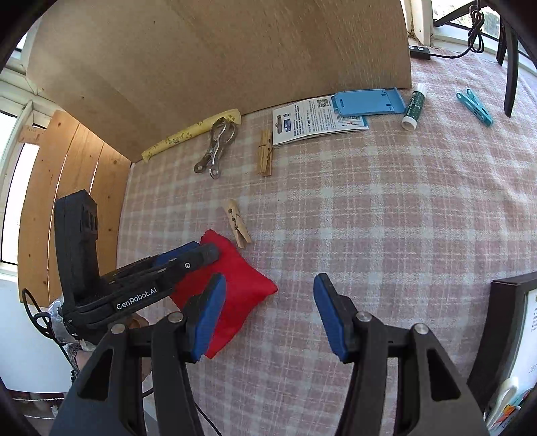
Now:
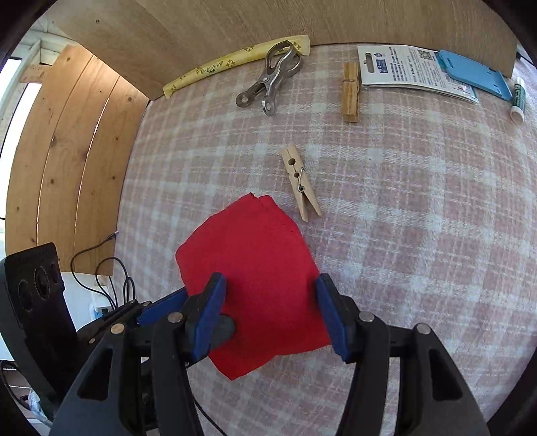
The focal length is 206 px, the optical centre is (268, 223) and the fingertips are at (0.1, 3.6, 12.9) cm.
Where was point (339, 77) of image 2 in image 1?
[259, 141]
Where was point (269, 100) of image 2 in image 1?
[214, 167]
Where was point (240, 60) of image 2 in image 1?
[195, 132]
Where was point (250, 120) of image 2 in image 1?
[206, 182]
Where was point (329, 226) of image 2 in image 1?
[257, 248]
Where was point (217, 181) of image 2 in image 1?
[189, 228]
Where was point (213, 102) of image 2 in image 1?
[181, 168]
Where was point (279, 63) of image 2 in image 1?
[218, 137]
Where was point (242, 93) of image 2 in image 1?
[198, 162]
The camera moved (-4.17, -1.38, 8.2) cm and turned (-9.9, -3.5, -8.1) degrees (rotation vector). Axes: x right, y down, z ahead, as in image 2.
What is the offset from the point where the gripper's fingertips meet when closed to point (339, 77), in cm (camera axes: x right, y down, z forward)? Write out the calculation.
In image 1: (259, 141)
Lens distortion: too large to triangulate
Depth ≈ 14.2 cm
Right of the camera ≈ 6.3 cm
Down from the camera ≈ -13.1 cm
From the fingertips = (right, down, depth) - fingertips = (6.3, -13.1, 14.2) - (0.1, 3.6, 12.9) = (6.2, -16.7, 1.3) cm
Would closing now pinch that exact spot? no
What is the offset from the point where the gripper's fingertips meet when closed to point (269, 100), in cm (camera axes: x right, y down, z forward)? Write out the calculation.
In image 1: (214, 167)
Lens distortion: too large to triangulate
Depth ≈ 16.4 cm
Right of the camera ≈ 0.0 cm
Down from the camera ≈ -11.3 cm
From the fingertips = (right, down, depth) - fingertips = (0.0, -11.3, 16.4) - (0.1, 3.6, 12.9) = (-0.1, -14.9, 3.5) cm
Would closing now pinch that exact spot? no
